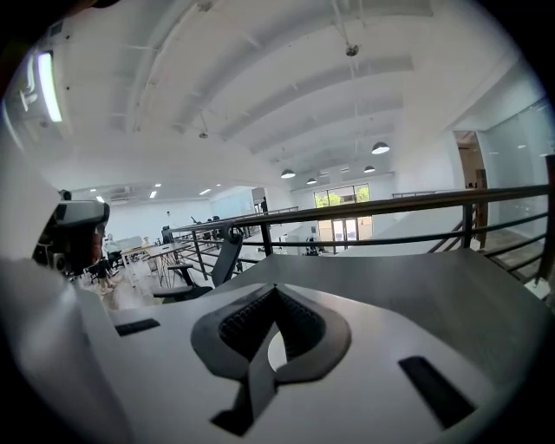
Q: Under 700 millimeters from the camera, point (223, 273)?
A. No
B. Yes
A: A.
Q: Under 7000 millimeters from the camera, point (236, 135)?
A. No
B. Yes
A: B.
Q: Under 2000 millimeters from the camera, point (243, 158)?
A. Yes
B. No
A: B.
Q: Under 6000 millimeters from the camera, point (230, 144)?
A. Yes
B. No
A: A.
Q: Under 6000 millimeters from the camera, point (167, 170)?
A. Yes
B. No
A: A.
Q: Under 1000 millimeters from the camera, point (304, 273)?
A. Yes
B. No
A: A.
